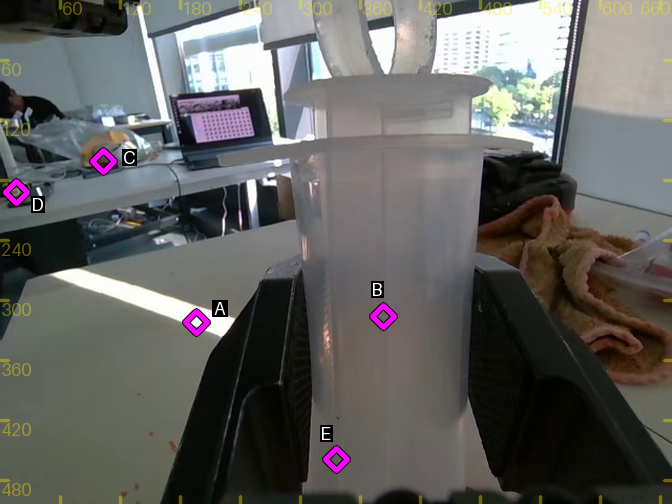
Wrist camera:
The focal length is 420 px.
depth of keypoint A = 395 millimeters.
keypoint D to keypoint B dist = 1222 millimeters.
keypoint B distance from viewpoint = 75 millimeters.
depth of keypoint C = 1261 millimeters.
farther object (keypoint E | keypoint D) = Keypoint D.
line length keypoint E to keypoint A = 334 millimeters.
